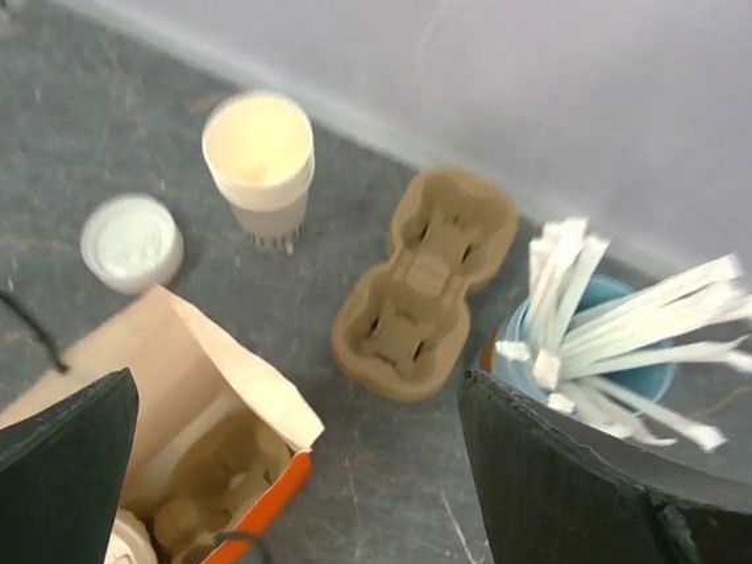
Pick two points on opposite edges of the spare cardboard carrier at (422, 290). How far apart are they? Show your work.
Actual size ≈ 21.6 cm
Opposite edges: (369, 387), (484, 179)
Apparent size = sqrt((484 - 369)^2 + (387 - 179)^2) = 238 px
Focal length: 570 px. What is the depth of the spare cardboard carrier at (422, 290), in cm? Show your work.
Depth = focal length * actual size / apparent size = 570 * 21.6 / 238 = 51.7 cm
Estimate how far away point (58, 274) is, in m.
0.577
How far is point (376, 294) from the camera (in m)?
0.502
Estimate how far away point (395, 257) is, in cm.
49.4
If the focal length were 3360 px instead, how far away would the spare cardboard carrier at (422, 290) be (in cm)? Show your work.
Depth = focal length * actual size / apparent size = 3360 * 21.6 / 238 = 304.9 cm
